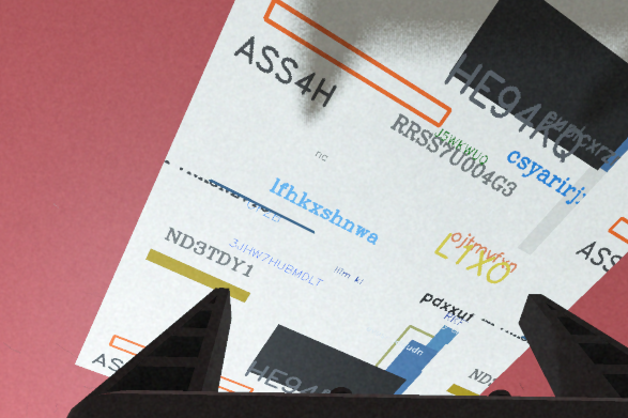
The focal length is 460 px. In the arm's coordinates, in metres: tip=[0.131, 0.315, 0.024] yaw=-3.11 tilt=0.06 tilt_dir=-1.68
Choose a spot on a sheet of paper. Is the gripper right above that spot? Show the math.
Sheet of paper: pixel (426, 169)
Going straight down, the gripper lands at: (357, 221)
Error right in the image ≈ 0.028 m
Error up in the image ≈ 0.026 m
Image right, in the arm's axes = (cos(yaw), sin(yaw)) = (cos(-3.11), sin(-3.11)) = (-1.000, -0.032)
Image up, in the arm's axes = (-sin(yaw), cos(yaw)) = (0.032, -1.000)
Move = error right × image right + error up × image up = 0.028 × (-1.000, -0.032) + 0.026 × (0.032, -1.000) = (-0.027, -0.027) m
Goal = tip + move = (0.131, 0.315) + (-0.027, -0.027) = (0.104, 0.288) m
Length of the move = √((-0.027)² + (-0.027)²) = 0.038 m
Lined up (within 0.02 m)? 0.038 ≥ 0.02, so no
